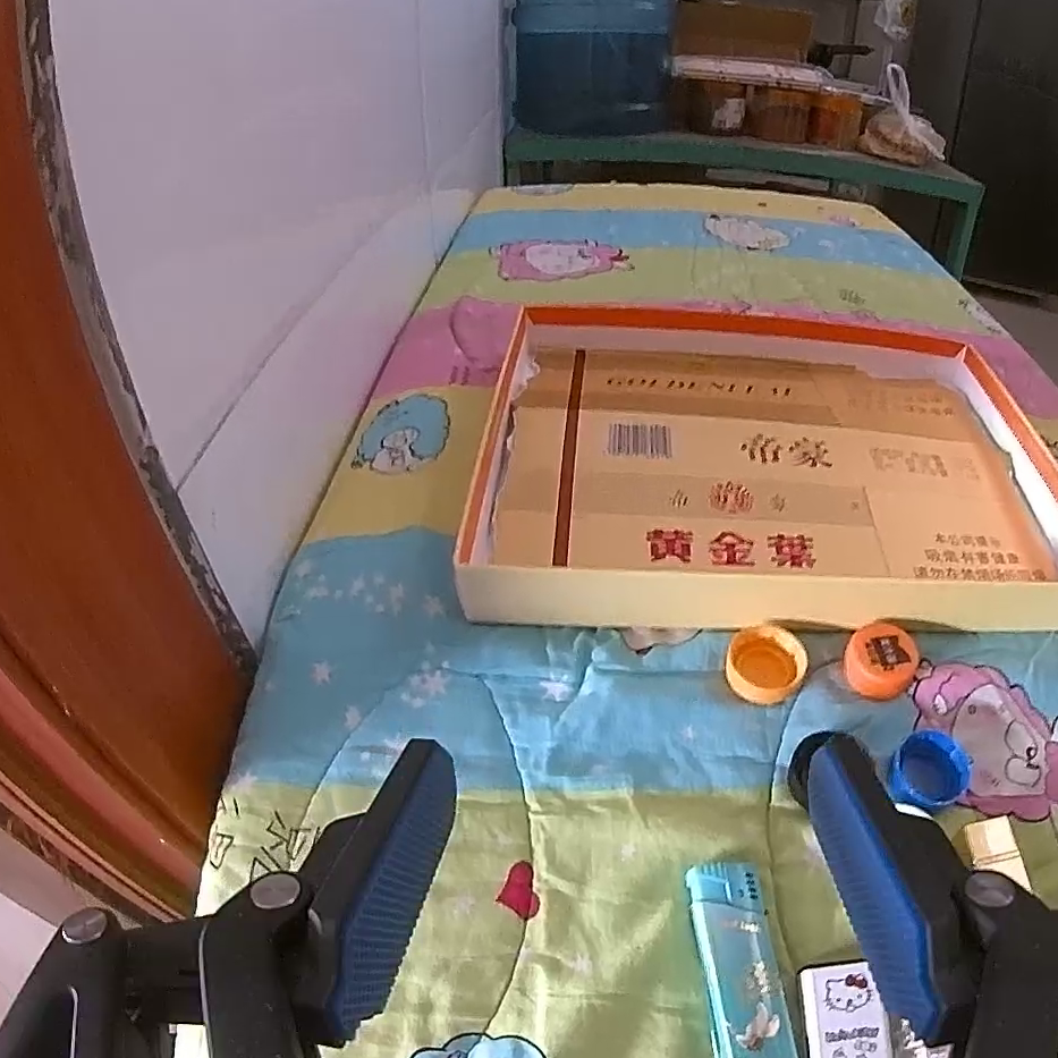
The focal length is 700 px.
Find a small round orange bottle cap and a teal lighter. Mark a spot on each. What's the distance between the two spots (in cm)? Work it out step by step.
Small round orange bottle cap: at (766, 660), depth ≈ 26.8 cm
Teal lighter: at (753, 1034), depth ≈ 16.5 cm
Difference in the image plane ≈ 9.9 cm
Depth difference = 26.8 - 16.5 = 10.3 cm
Distance = sqrt(difference in the image plane^2 + depth difference^2) = sqrt(9.9^2 + 10.3^2) = 14.3 cm
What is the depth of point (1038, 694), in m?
0.262
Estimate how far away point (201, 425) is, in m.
0.224
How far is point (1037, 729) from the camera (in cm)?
25.1
